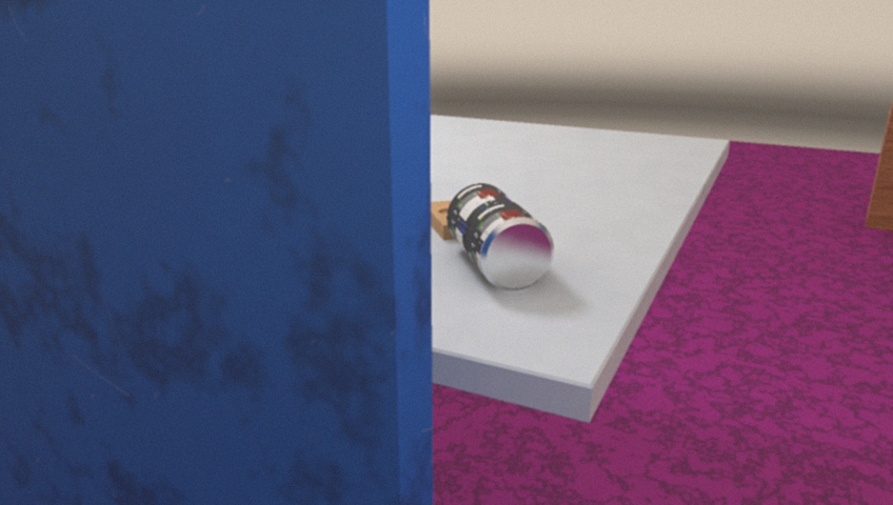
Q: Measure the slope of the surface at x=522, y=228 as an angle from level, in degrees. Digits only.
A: 88
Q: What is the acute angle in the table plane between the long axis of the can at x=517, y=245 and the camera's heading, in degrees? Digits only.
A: 14
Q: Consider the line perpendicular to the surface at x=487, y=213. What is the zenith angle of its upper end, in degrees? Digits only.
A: 31
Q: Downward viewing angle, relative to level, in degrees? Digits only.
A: 21
